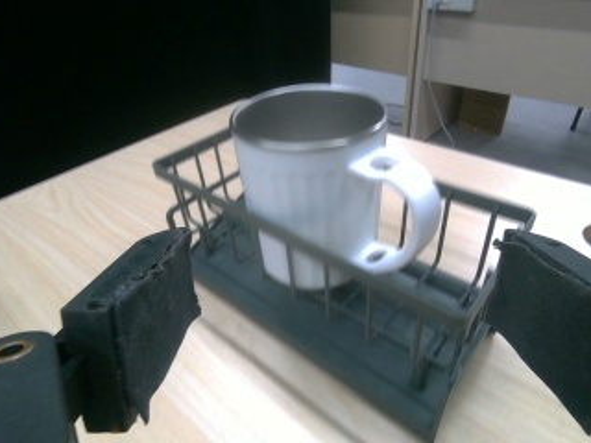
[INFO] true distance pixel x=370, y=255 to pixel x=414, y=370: 0.066 meters
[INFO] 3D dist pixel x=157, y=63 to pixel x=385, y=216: 0.869 meters
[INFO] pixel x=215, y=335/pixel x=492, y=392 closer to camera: Pixel x=492, y=392
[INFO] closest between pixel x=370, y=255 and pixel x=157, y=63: Pixel x=370, y=255
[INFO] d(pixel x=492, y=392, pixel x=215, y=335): 0.183 meters
